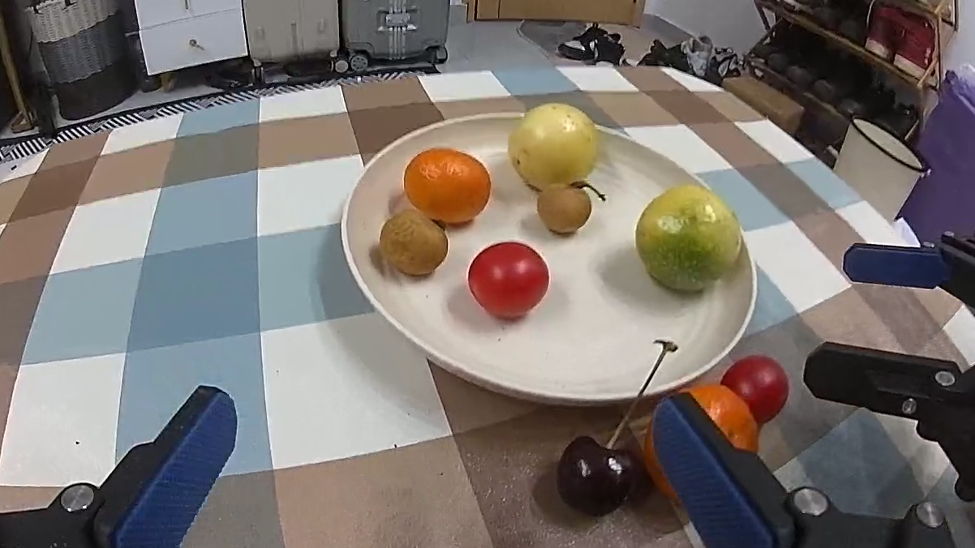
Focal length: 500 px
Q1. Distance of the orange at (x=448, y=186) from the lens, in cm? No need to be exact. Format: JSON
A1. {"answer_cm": 27}

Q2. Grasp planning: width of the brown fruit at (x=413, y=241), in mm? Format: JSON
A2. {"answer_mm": 35}

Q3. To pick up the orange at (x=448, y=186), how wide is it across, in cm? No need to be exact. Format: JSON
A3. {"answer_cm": 5}

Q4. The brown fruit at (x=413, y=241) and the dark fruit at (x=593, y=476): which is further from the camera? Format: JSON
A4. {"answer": "brown fruit"}

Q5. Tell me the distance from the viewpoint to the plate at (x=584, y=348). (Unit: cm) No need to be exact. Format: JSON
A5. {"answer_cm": 23}

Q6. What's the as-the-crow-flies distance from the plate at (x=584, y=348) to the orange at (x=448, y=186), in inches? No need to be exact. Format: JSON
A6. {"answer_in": 4}

